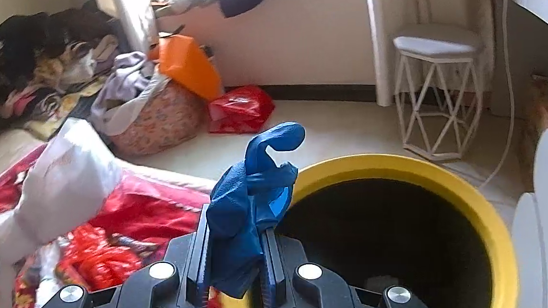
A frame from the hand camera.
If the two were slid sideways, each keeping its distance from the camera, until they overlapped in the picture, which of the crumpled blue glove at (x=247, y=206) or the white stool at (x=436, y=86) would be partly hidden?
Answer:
the white stool
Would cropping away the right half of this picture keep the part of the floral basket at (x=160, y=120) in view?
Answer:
yes
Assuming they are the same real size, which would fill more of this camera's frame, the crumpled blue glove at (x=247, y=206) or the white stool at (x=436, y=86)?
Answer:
the crumpled blue glove
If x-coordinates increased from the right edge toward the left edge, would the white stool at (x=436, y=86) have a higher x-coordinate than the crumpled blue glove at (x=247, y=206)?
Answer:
no
